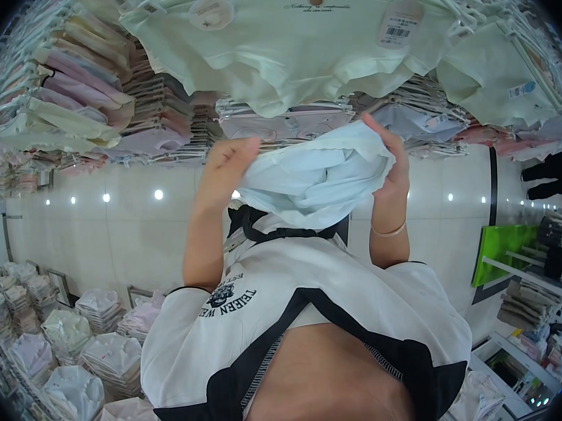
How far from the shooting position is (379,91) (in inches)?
9.17

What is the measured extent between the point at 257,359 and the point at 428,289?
227 mm

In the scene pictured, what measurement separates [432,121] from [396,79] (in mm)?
363

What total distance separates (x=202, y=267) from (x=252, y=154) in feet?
0.632

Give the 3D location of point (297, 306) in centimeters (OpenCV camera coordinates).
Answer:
(1.6, 9.5, 19.9)

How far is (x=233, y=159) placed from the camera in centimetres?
19.9

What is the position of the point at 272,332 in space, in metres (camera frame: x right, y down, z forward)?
(-0.007, 0.112, 0.175)

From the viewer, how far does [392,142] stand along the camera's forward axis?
19.1cm

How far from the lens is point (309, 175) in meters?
0.235

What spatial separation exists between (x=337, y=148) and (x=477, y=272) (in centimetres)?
225.2

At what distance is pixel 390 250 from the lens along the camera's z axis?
0.982ft

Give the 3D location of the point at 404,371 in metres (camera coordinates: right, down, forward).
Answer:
(0.103, 0.134, 0.119)

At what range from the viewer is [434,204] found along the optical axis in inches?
49.56

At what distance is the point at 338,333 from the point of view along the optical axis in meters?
0.181

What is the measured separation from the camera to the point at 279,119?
0.441 m

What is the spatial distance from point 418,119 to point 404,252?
365 millimetres

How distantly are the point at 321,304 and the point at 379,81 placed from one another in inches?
10.40

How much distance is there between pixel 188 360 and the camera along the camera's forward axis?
15.4cm
